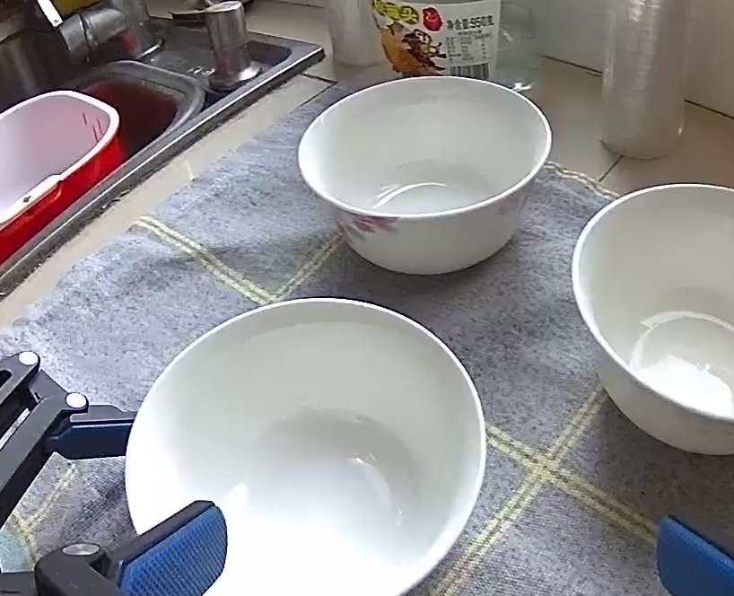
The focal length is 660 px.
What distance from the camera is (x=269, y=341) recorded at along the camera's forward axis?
225mm

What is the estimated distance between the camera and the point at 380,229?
26.1cm

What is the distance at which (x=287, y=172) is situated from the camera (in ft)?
1.206

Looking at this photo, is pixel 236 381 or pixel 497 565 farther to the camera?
pixel 236 381

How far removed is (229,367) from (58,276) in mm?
187

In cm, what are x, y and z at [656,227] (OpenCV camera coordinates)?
(11.2, -2.9, 24.4)

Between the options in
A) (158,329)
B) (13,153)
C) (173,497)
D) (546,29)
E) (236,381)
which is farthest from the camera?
(13,153)

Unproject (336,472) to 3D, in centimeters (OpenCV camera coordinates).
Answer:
(-1.1, 6.2, 23.4)

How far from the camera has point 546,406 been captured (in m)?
0.244

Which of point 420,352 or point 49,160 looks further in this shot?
point 49,160

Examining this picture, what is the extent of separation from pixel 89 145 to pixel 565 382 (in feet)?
1.351

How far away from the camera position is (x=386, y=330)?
21.3cm

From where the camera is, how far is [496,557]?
0.676 feet

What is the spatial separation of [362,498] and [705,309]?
0.157 m

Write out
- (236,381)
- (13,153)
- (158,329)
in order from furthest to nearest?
(13,153)
(158,329)
(236,381)

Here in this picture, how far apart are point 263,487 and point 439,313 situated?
0.338 ft

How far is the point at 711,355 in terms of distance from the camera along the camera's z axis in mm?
236

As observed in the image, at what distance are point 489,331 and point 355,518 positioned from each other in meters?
0.093

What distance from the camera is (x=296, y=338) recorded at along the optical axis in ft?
0.739

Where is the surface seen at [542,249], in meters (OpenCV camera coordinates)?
(0.079, -0.022, 0.295)

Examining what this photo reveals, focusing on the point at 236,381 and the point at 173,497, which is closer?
the point at 173,497

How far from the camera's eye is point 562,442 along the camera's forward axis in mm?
232
